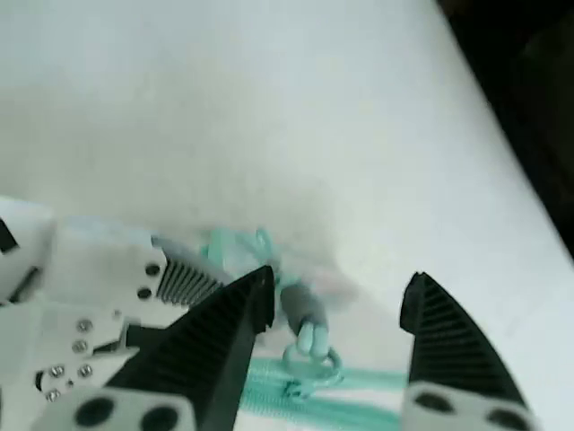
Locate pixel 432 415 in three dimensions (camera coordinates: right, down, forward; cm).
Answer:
(2.4, 3.6, 7.3)

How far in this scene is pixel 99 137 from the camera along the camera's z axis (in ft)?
1.12

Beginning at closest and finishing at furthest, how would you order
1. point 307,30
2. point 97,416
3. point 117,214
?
point 97,416, point 117,214, point 307,30

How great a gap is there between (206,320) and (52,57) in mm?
344

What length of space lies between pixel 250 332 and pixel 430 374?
5.2cm

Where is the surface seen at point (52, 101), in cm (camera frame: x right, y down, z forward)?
(-20.3, -9.5, 33.7)

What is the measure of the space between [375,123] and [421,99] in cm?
7.4

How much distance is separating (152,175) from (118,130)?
4.8cm

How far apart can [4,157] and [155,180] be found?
0.11 m

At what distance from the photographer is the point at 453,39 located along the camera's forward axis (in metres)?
0.51

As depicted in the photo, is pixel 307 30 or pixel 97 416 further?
pixel 307 30

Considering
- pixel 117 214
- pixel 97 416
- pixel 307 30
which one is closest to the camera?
pixel 97 416

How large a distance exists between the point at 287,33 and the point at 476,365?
412mm

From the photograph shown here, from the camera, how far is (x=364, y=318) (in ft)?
1.26

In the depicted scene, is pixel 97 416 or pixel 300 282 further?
pixel 300 282

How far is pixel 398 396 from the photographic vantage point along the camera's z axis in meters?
0.37

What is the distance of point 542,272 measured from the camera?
0.47 m

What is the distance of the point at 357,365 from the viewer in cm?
37.0

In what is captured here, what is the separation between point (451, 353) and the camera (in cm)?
9.1

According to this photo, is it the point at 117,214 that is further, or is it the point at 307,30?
the point at 307,30

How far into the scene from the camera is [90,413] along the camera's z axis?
0.237 ft

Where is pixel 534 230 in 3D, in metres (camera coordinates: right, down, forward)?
(0.281, 0.017, 0.482)

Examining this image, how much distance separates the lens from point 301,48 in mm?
431
